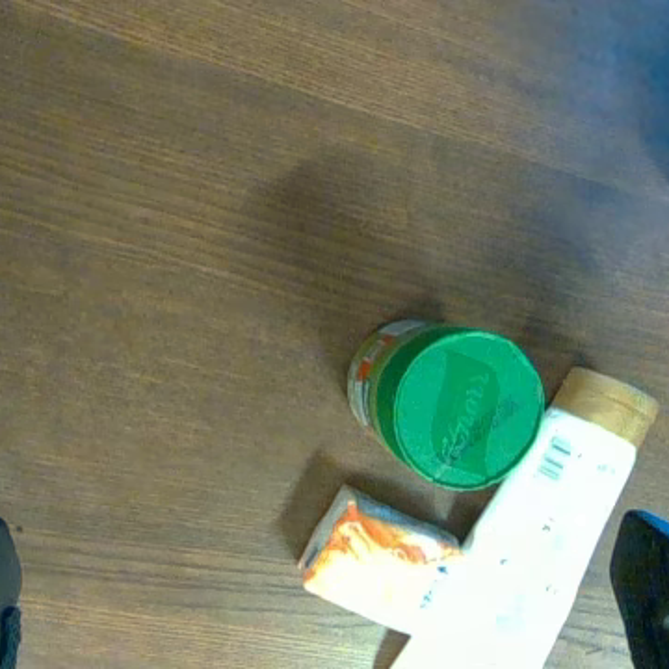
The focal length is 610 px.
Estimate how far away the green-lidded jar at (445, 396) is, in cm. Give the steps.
True size ≈ 6.2 cm
Edge pixels: (399, 456), (494, 334)
Size in pixels = √((494 - 399)² + (456 - 334)²) = 155 px
Distance from the camera = focal length · true size / size in pixels = 610 · 6.2 / 155 = 24.4 cm
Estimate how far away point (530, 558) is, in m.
0.306
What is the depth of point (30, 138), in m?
0.285
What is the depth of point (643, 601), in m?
0.086
